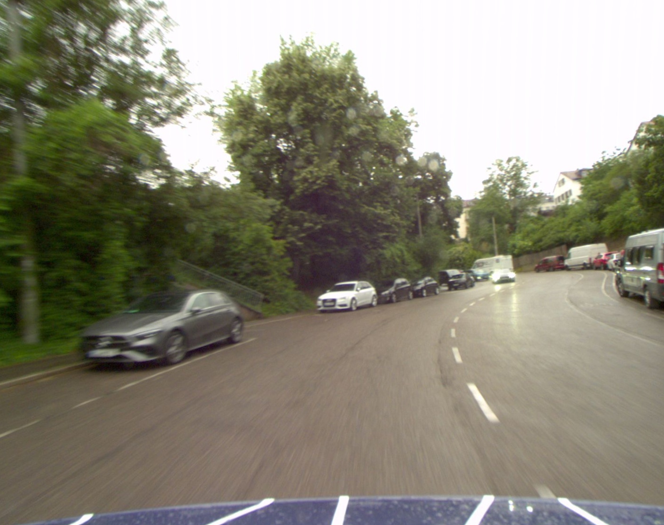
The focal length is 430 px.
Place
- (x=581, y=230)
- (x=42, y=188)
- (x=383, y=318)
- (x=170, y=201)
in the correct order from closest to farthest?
(x=42, y=188) → (x=170, y=201) → (x=383, y=318) → (x=581, y=230)

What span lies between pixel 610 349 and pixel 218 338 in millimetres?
8330

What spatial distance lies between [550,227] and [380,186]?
151ft

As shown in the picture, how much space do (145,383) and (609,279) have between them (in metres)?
27.5

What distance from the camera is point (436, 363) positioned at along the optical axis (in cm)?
776

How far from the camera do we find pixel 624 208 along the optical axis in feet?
149

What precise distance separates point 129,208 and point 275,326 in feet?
20.5

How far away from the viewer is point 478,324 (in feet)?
42.2

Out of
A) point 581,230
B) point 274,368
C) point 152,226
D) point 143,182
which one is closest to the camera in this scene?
point 274,368

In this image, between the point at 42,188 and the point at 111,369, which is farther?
the point at 42,188

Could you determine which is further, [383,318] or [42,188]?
[383,318]

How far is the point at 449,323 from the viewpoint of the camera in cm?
1330

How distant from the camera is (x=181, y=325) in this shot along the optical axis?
8.70 meters

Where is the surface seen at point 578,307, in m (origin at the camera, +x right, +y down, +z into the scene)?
(9.23, 1.70, 15.55)

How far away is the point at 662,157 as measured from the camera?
1013 inches

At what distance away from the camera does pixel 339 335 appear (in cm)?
1226

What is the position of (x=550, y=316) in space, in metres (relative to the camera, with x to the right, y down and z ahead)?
(7.18, 1.78, 13.59)

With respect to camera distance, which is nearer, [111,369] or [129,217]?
[111,369]

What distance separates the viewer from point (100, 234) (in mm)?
13654

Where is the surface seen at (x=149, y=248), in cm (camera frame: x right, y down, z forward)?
(-587, -42, 1413)

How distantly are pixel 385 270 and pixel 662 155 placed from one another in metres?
19.1

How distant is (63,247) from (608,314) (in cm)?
1603

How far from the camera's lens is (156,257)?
1458cm
